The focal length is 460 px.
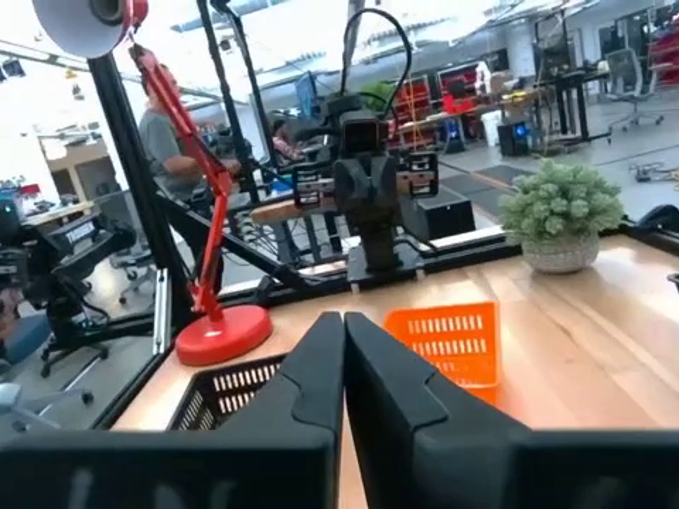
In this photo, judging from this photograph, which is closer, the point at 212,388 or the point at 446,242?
the point at 212,388

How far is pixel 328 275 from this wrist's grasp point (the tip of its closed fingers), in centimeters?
70.4

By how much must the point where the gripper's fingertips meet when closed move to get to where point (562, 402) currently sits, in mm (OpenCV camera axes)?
(182, 104, 283)

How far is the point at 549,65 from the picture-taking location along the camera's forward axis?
15.902ft

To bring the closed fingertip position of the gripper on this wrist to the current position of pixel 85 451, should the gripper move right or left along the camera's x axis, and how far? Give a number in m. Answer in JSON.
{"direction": "left", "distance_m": 0.021}

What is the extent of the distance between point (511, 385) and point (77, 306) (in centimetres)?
78.7

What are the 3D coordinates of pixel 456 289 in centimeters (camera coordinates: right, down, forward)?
(16.5, 5.0, 67.3)

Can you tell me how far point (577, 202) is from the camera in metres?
0.569

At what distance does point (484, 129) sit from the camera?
198.72 inches

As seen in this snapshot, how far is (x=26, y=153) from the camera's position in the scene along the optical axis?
4281 millimetres

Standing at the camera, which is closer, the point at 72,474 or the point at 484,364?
the point at 72,474

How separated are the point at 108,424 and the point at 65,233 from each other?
0.514 m

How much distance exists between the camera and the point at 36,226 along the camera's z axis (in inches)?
31.90

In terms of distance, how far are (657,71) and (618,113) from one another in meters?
0.477

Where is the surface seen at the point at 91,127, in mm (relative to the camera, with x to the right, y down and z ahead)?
(-2649, -1350, 4661)

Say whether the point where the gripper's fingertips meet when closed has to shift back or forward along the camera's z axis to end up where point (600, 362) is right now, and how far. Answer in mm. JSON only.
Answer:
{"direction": "forward", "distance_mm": 322}

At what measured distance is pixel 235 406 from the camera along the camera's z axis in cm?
48.8

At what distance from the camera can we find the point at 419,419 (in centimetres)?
6.1

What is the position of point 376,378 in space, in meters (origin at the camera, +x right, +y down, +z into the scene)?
(0.006, 0.020, 0.075)

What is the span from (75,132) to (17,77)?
698 millimetres

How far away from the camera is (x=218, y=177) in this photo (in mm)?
755

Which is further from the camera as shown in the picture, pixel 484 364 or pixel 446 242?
pixel 446 242

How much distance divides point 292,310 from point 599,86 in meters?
5.304

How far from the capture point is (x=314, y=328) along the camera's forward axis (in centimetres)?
9.3

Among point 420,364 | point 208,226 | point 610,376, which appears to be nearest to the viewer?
point 420,364

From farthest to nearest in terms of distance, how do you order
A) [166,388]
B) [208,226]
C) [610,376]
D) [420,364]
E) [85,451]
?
[208,226] > [166,388] > [610,376] > [420,364] > [85,451]

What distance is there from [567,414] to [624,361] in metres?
0.094
